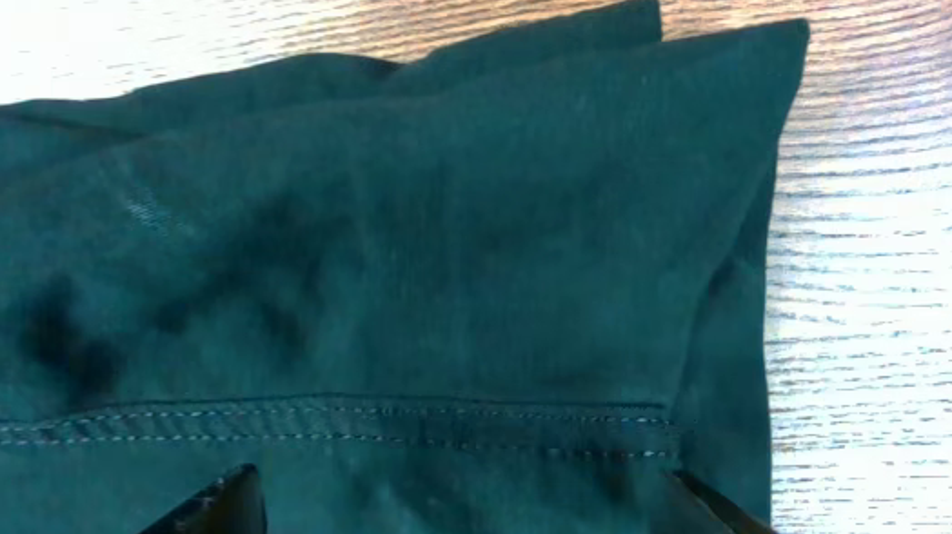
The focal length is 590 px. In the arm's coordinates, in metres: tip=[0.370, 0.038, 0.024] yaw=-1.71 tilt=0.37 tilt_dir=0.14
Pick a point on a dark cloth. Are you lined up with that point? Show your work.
Dark cloth: pixel (373, 275)
Where the gripper would land: (487, 428)
Error right in the picture ~ -0.026 m
Error up in the picture ~ 0.034 m
Picture right, in the arm's axes = (cos(yaw), sin(yaw)) = (cos(-1.71), sin(-1.71)) = (-0.139, -0.990)
Picture up, in the arm's axes = (-sin(yaw), cos(yaw)) = (0.990, -0.139)
Move = error right * picture right + error up * picture up = -0.026 * (-0.139, -0.990) + 0.034 * (0.990, -0.139) = (0.037, 0.021) m
New position = tip + move = (0.370, 0.038) + (0.037, 0.021) = (0.407, 0.059) m
Distance to move = sqrt(0.037**2 + 0.021**2) = 0.043 m
Lined up (within 0.02 m)? 0.043 >= 0.02, so no
